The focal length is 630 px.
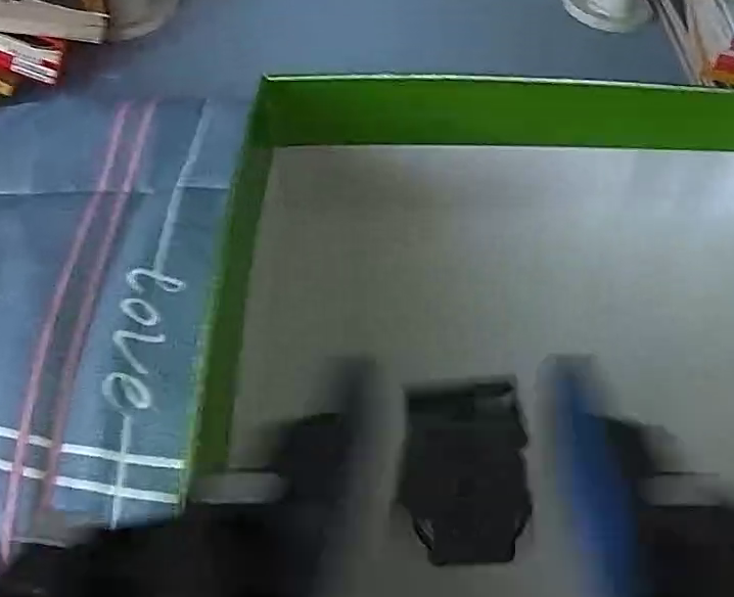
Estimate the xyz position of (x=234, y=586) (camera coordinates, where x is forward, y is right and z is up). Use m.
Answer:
(0.071, -0.017, -0.036)

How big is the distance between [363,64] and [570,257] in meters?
0.187

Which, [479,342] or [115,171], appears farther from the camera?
[115,171]

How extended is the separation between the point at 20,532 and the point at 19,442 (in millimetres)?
37

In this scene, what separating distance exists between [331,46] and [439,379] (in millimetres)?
240

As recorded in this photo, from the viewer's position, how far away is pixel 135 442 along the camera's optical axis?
0.223 metres

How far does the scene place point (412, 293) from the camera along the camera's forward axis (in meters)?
0.248

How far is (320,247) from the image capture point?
257 mm

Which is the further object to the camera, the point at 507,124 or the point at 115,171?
the point at 115,171

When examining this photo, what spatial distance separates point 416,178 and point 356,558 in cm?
15.0

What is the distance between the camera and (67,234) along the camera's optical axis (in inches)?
10.93

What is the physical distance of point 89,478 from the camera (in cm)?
21.4

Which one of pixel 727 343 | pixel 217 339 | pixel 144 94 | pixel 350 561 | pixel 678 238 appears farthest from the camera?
pixel 144 94

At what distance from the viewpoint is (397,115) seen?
0.770 feet

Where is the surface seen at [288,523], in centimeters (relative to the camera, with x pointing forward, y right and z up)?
(8.3, -1.1, -3.1)

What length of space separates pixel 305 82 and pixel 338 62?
0.506 ft

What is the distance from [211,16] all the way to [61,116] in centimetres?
13.9

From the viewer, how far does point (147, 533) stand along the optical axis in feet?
0.279

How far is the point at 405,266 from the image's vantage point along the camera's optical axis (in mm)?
254

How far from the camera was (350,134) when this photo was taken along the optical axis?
9.56 inches

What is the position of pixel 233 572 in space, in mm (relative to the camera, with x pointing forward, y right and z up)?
(73, -18, -35)

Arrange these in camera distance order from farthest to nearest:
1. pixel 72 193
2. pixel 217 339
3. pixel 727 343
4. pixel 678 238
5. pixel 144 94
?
pixel 144 94, pixel 72 193, pixel 678 238, pixel 727 343, pixel 217 339
